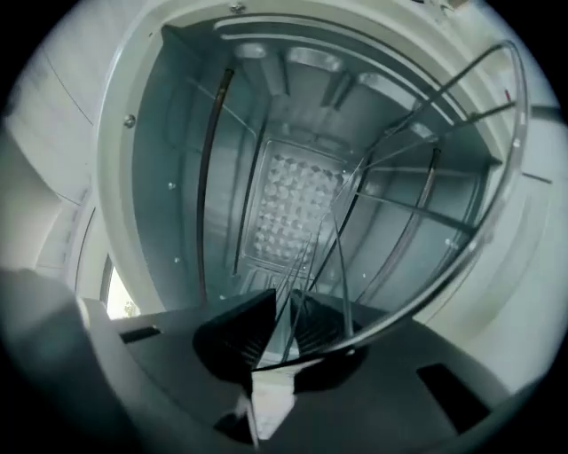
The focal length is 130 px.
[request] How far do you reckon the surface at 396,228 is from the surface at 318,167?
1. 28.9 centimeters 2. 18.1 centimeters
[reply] 2
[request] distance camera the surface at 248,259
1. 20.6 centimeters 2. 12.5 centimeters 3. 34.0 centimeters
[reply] 3
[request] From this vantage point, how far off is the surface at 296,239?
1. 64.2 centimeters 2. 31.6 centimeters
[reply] 2
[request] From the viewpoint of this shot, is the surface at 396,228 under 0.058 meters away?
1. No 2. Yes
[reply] 1
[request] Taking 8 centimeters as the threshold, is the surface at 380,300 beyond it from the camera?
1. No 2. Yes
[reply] 2
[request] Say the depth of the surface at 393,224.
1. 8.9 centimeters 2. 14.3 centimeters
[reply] 2
